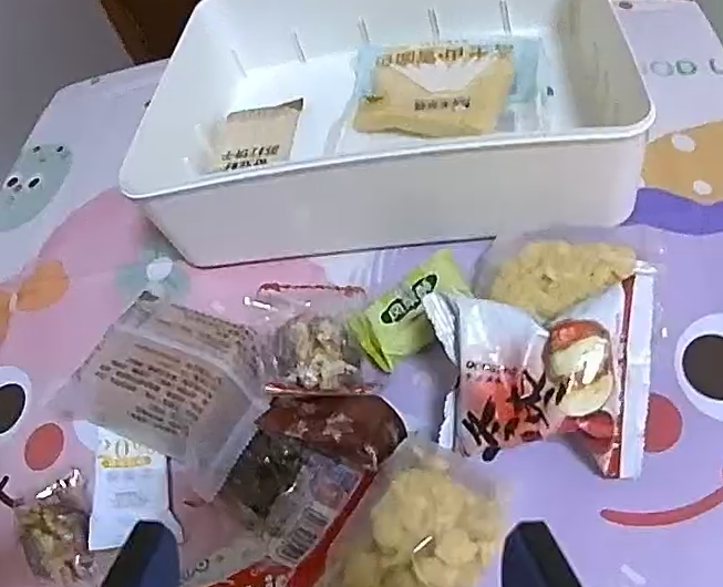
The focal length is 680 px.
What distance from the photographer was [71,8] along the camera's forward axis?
1.490m

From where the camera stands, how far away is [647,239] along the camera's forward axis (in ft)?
1.251

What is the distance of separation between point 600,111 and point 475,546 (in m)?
0.291

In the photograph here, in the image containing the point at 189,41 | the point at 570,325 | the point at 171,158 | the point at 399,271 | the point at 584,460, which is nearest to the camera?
the point at 570,325

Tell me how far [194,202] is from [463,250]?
0.163 m

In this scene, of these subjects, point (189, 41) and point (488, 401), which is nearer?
point (488, 401)

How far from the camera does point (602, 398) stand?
0.279 metres

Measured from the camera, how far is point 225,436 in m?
0.334

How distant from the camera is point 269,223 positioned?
40.4cm

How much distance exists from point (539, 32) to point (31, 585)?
54.7 cm

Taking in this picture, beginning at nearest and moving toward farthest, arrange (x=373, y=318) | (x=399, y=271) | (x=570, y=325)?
(x=570, y=325), (x=373, y=318), (x=399, y=271)

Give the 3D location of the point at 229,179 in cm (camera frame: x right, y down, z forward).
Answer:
(-7.3, -6.4, 36.9)

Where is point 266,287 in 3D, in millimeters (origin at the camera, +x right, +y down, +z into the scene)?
(-60, -4, 428)

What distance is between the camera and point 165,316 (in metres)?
0.368

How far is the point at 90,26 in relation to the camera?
1.574 meters

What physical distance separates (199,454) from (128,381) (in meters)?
0.056

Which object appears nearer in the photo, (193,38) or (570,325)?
(570,325)

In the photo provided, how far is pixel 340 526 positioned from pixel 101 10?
67.69 inches

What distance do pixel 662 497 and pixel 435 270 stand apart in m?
0.169

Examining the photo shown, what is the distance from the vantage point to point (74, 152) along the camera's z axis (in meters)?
0.596

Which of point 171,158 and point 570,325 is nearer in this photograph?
point 570,325

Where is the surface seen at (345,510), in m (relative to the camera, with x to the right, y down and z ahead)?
(-0.007, 0.105, 0.318)

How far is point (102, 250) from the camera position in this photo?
0.494 metres
